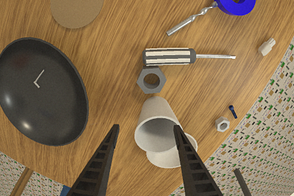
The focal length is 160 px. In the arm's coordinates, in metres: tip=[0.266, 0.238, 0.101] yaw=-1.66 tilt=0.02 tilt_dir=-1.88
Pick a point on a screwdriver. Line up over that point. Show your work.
Screwdriver: at (176, 56)
Where the gripper would land: (145, 76)
Error right in the picture ≈ 0.042 m
Error up in the picture ≈ 0.038 m
Picture right, in the arm's axes = (cos(yaw), sin(yaw)) = (cos(-1.66), sin(-1.66)) = (-0.089, -0.996)
Picture up, in the arm's axes = (-sin(yaw), cos(yaw)) = (0.996, -0.089)
Move = error right × picture right + error up × picture up = 0.042 × (-0.089, -0.996) + 0.038 × (0.996, -0.089) = (0.034, -0.045) m
Target = tip + move = (0.266, 0.238) + (0.034, -0.045) = (0.300, 0.193) m
Distance to move = √(0.034² + (-0.045)²) = 0.056 m
Lined up already (within 0.02 m)? 0.056 ≥ 0.02, so no
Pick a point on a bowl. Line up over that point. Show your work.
Bowl: at (45, 104)
Where the gripper would land: (145, 76)
Error right in the picture ≈ -0.191 m
Error up in the picture ≈ -0.051 m
Picture right, in the arm's axes = (cos(yaw), sin(yaw)) = (cos(-1.66), sin(-1.66)) = (-0.089, -0.996)
Picture up, in the arm's axes = (-sin(yaw), cos(yaw)) = (0.996, -0.089)
Move = error right × picture right + error up × picture up = -0.191 × (-0.089, -0.996) + (-0.051) × (0.996, -0.089) = (-0.034, 0.195) m
Target = tip + move = (0.266, 0.238) + (-0.034, 0.195) = (0.232, 0.433) m
Distance to move = √((-0.034)² + 0.195²) = 0.198 m
Lined up already (within 0.02 m)? 0.198 ≥ 0.02, so no
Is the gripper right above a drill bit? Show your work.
Drill bit: at (189, 19)
Where the gripper would land: (145, 76)
Error right in the picture ≈ 0.060 m
Error up in the picture ≈ 0.090 m
Picture right, in the arm's axes = (cos(yaw), sin(yaw)) = (cos(-1.66), sin(-1.66)) = (-0.089, -0.996)
Picture up, in the arm's axes = (-sin(yaw), cos(yaw)) = (0.996, -0.089)
Move = error right × picture right + error up × picture up = 0.060 × (-0.089, -0.996) + 0.090 × (0.996, -0.089) = (0.084, -0.068) m
Target = tip + move = (0.266, 0.238) + (0.084, -0.068) = (0.350, 0.170) m
Distance to move = √(0.084² + (-0.068)²) = 0.108 m
Lined up (within 0.02 m)? 0.108 ≥ 0.02, so no
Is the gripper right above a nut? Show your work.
Nut: at (151, 86)
Where the gripper would land: (145, 76)
Error right in the picture ≈ 0.008 m
Error up in the picture ≈ -0.013 m
Picture right, in the arm's axes = (cos(yaw), sin(yaw)) = (cos(-1.66), sin(-1.66)) = (-0.089, -0.996)
Picture up, in the arm's axes = (-sin(yaw), cos(yaw)) = (0.996, -0.089)
Move = error right × picture right + error up × picture up = 0.008 × (-0.089, -0.996) + (-0.013) × (0.996, -0.089) = (-0.014, -0.007) m
Target = tip + move = (0.266, 0.238) + (-0.014, -0.007) = (0.252, 0.231) m
Distance to move = √((-0.014)² + (-0.007)²) = 0.016 m
Lined up (within 0.02 m)? 0.016 < 0.02, so yes
